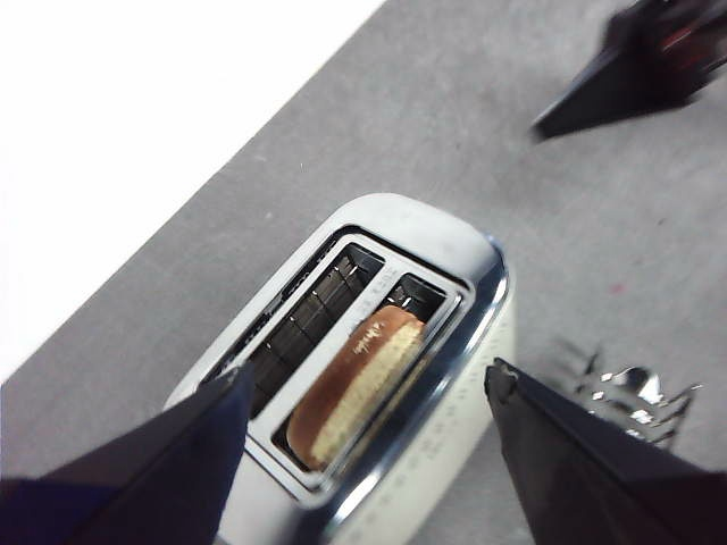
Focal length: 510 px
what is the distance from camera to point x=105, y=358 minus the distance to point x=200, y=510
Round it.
20 in behind.
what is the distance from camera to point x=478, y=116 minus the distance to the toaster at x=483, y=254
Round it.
13 in behind.
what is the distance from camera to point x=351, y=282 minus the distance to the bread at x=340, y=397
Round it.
3 in behind.
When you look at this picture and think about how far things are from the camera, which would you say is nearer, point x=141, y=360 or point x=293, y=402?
It's point x=293, y=402.
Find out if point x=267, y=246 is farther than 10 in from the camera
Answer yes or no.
yes
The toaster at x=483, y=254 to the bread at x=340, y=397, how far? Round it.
Somewhere around 5 in.
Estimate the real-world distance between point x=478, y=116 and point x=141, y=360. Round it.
roughly 20 in
